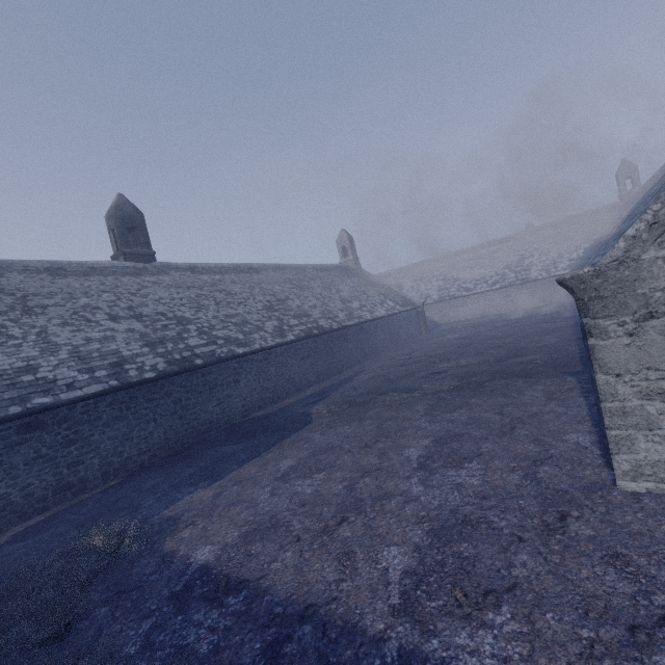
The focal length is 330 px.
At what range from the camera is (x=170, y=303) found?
54.8ft

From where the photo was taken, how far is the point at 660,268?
14.3ft

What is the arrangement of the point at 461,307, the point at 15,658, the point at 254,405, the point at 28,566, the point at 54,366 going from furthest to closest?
the point at 461,307 → the point at 254,405 → the point at 54,366 → the point at 28,566 → the point at 15,658

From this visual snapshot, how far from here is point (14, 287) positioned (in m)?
13.3

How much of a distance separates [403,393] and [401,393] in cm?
10

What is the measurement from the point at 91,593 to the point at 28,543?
438 centimetres

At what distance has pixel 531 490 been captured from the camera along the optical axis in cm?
541

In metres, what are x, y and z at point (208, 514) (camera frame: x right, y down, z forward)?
(-2.63, 3.86, 7.05)

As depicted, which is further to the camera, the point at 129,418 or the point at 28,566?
the point at 129,418

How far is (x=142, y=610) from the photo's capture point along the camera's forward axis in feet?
15.5

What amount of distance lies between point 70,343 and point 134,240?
33.0ft

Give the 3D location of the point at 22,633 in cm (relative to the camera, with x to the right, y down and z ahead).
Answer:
(-421, 409, 452)

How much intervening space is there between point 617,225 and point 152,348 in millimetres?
20357

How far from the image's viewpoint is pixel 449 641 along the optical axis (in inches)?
132

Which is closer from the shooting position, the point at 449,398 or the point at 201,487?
the point at 201,487

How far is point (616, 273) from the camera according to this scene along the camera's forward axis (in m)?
4.56

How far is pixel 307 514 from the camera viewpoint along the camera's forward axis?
6203 mm

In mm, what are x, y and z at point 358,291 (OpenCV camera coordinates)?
(2409, -3732, 30234)

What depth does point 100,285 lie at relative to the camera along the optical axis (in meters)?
15.8

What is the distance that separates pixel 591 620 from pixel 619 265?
4.17 meters

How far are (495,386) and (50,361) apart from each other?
48.6ft

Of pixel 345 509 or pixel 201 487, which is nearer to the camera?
pixel 345 509

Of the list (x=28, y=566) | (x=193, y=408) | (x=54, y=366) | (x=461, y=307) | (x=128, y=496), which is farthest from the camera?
(x=461, y=307)
